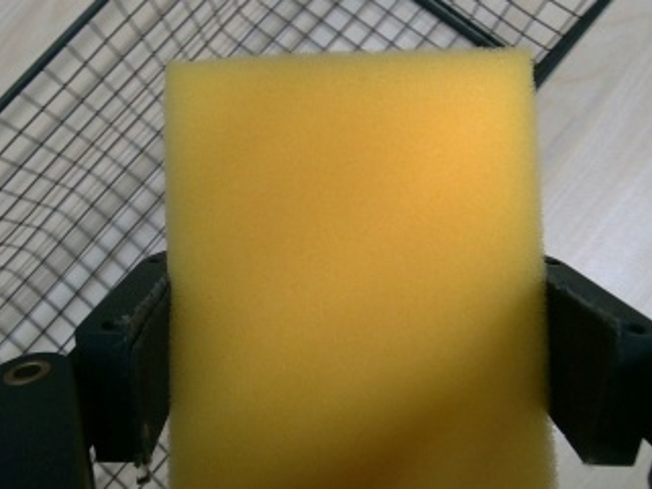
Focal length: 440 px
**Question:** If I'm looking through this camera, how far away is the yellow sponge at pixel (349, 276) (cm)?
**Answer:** 7.2

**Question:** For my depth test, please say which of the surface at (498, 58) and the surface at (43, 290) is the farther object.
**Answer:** surface at (43, 290)

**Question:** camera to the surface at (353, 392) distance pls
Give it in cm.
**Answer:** 7.1

